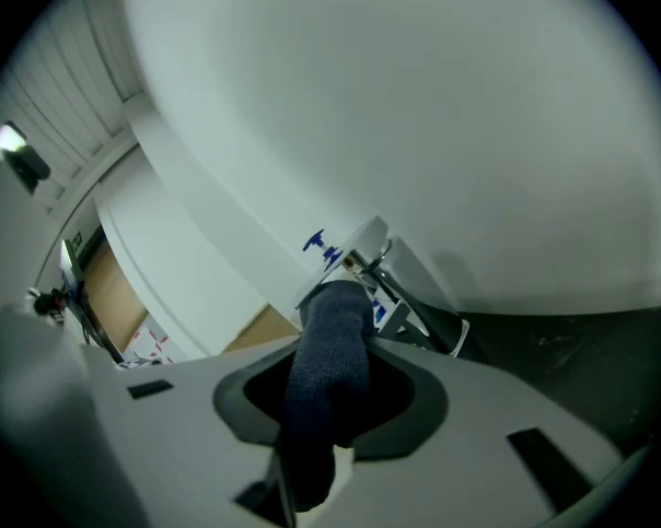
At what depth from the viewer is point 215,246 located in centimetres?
58.1

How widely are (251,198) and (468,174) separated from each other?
0.545 meters

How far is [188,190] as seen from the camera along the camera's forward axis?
0.559 metres

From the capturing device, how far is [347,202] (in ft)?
0.704

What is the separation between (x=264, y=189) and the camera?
36.0 centimetres

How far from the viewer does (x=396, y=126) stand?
0.327ft

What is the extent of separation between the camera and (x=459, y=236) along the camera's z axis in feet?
0.462

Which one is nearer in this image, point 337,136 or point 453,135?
point 453,135

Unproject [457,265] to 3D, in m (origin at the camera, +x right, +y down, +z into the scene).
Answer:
(0.149, 0.003, 0.166)

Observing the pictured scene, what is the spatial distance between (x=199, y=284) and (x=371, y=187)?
1.051m

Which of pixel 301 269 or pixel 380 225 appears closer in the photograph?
pixel 380 225

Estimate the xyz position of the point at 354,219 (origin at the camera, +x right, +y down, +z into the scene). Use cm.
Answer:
(3.4, -6.5, 23.2)

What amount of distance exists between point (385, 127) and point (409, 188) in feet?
0.197

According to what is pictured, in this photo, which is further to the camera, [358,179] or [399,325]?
[358,179]

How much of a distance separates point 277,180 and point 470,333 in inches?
15.25

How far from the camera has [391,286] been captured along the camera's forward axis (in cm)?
12.9

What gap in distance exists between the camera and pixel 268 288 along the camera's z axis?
2.062 feet
